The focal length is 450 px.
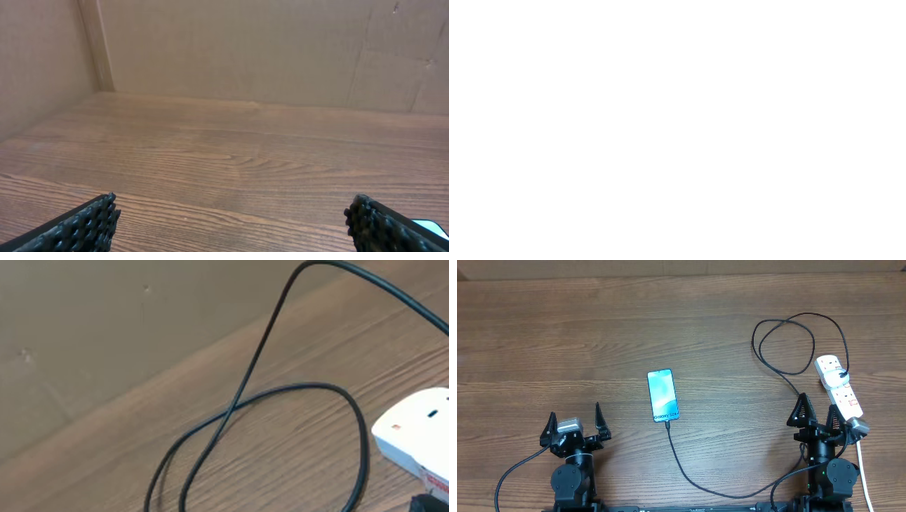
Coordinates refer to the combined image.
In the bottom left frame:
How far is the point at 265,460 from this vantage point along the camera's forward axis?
0.390 m

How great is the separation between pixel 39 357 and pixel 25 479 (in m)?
0.162

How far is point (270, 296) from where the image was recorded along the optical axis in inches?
24.68

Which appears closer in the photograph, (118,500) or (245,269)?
(118,500)

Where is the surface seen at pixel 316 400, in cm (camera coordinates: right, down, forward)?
(8.3, 1.3, 42.3)

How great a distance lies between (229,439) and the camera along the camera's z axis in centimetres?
43.6

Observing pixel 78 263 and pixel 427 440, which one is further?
pixel 78 263

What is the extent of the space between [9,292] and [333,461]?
45.2 centimetres

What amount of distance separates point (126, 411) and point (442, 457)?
0.415 m

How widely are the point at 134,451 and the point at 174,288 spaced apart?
229 millimetres

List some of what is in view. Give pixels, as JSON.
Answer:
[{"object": "cable", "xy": [310, 265]}]

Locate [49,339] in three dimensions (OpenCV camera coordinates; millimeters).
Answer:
(-239, -63, 593)

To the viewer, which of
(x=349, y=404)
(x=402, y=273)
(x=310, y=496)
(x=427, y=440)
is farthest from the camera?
(x=402, y=273)

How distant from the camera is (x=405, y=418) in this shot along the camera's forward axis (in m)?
0.319

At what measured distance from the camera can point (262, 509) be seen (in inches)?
13.67

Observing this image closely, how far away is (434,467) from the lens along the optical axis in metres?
0.251

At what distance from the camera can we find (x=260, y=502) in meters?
0.354

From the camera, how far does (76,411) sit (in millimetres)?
642
